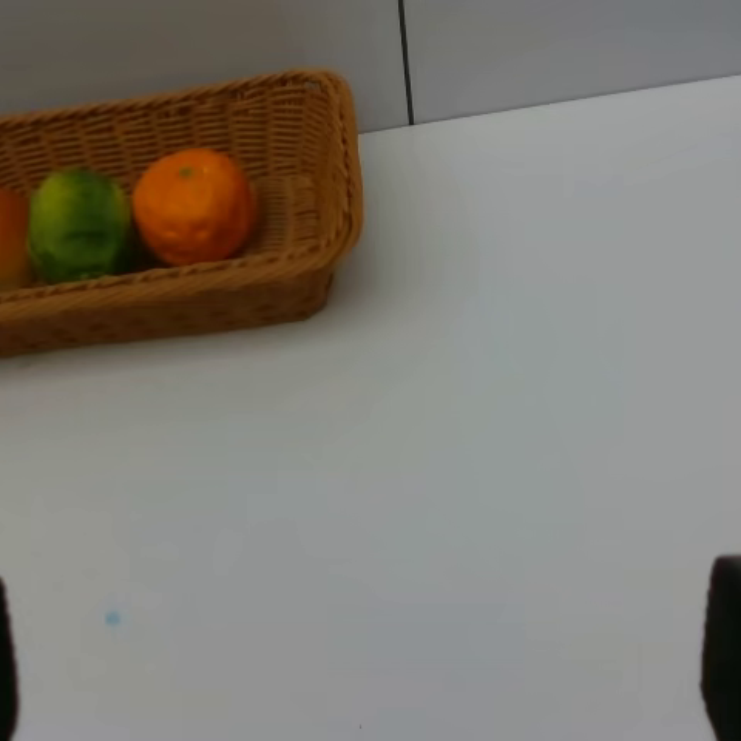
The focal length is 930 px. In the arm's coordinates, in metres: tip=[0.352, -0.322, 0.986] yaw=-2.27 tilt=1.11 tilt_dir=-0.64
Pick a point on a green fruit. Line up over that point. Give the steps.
Green fruit: pixel (77, 224)
Spot straight below the gripper: below the picture
Error right in the picture ≈ -0.166 m
Error up in the picture ≈ 0.349 m
Picture right, in the arm's axes = (cos(yaw), sin(yaw)) = (cos(-2.27), sin(-2.27)) = (-0.644, -0.765)
Picture up, in the arm's axes = (-sin(yaw), cos(yaw)) = (0.765, -0.644)
Move = error right · picture right + error up · picture up = -0.166 · (-0.644, -0.765) + 0.349 · (0.765, -0.644) = (0.374, -0.098) m
Goal = tip + move = (0.352, -0.322) + (0.374, -0.098) = (0.726, -0.420) m
Length of the move = √(0.374² + (-0.098)²) = 0.387 m
Lined up already (within 0.02 m)? 0.387 ≥ 0.02, so no
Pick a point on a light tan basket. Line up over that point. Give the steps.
Light tan basket: pixel (144, 301)
Spot straight below the gripper: below the picture
Error right in the picture ≈ -0.126 m
Error up in the picture ≈ 0.295 m
Picture right, in the arm's axes = (cos(yaw), sin(yaw)) = (cos(-2.27), sin(-2.27)) = (-0.644, -0.765)
Picture up, in the arm's axes = (-sin(yaw), cos(yaw)) = (0.765, -0.644)
Move = error right · picture right + error up · picture up = -0.126 · (-0.644, -0.765) + 0.295 · (0.765, -0.644) = (0.307, -0.094) m
Goal = tip + move = (0.352, -0.322) + (0.307, -0.094) = (0.659, -0.416) m
Length of the move = √(0.307² + (-0.094)²) = 0.321 m
Lined up already (within 0.02 m)? 0.321 ≥ 0.02, so no
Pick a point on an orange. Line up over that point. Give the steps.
Orange: pixel (192, 206)
Spot straight below the gripper: below the picture
Error right in the picture ≈ -0.105 m
Error up in the picture ≈ 0.369 m
Picture right, in the arm's axes = (cos(yaw), sin(yaw)) = (cos(-2.27), sin(-2.27)) = (-0.644, -0.765)
Picture up, in the arm's axes = (-sin(yaw), cos(yaw)) = (0.765, -0.644)
Move = error right · picture right + error up · picture up = -0.105 · (-0.644, -0.765) + 0.369 · (0.765, -0.644) = (0.350, -0.157) m
Goal = tip + move = (0.352, -0.322) + (0.350, -0.157) = (0.702, -0.479) m
Length of the move = √(0.350² + (-0.157)²) = 0.384 m
Lined up already (within 0.02 m)? 0.384 ≥ 0.02, so no
